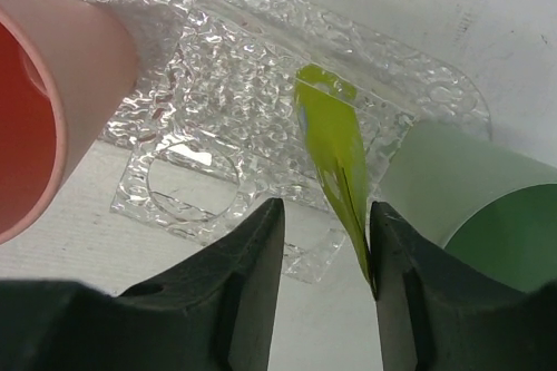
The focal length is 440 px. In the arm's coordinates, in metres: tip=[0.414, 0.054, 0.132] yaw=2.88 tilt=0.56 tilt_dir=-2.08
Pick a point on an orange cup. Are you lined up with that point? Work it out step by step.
Orange cup: at (58, 57)
Spot straight below the gripper: (297, 121)
Error right in the picture ≈ -0.078 m
Error up in the picture ≈ 0.053 m
Picture right, in the arm's axes = (cos(yaw), sin(yaw)) = (cos(2.88), sin(2.88)) = (-0.966, 0.259)
Picture up, in the arm's axes = (-sin(yaw), cos(yaw)) = (-0.259, -0.966)
Move = error right * picture right + error up * picture up = -0.078 * (-0.966, 0.259) + 0.053 * (-0.259, -0.966) = (0.062, -0.071) m
New position = tip + move = (0.414, 0.054) + (0.062, -0.071) = (0.476, -0.017) m
Distance to move = sqrt(0.062^2 + (-0.071)^2) = 0.094 m
Lined up (within 0.02 m)? 0.094 >= 0.02, so no
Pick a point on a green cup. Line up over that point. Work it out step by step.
Green cup: at (530, 224)
Spot straight below the gripper: (297, 121)
Error right in the picture ≈ 0.111 m
Error up in the picture ≈ -0.037 m
Picture right, in the arm's axes = (cos(yaw), sin(yaw)) = (cos(2.88), sin(2.88)) = (-0.966, 0.259)
Picture up, in the arm's axes = (-sin(yaw), cos(yaw)) = (-0.259, -0.966)
Move = error right * picture right + error up * picture up = 0.111 * (-0.966, 0.259) + (-0.037) * (-0.259, -0.966) = (-0.098, 0.064) m
New position = tip + move = (0.414, 0.054) + (-0.098, 0.064) = (0.316, 0.118) m
Distance to move = sqrt((-0.098)^2 + 0.064^2) = 0.117 m
Already lined up (within 0.02 m)? 0.117 >= 0.02, so no
